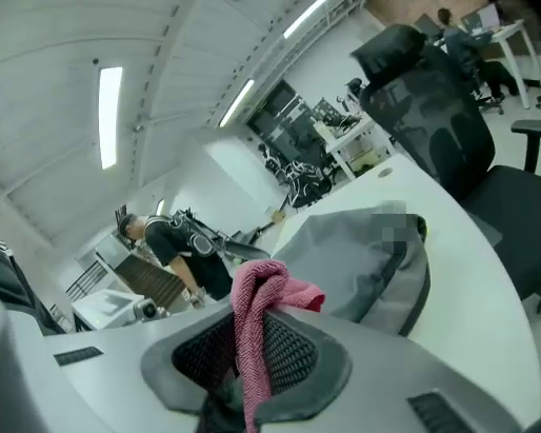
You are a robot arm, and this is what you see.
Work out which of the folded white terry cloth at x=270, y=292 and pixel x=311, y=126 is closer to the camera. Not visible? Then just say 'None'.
None
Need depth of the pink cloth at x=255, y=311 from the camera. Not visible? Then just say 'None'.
about 0.09 meters
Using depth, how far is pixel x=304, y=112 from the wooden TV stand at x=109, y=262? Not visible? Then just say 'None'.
None
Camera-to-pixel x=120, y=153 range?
about 1.82 meters
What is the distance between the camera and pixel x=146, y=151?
about 2.11 meters
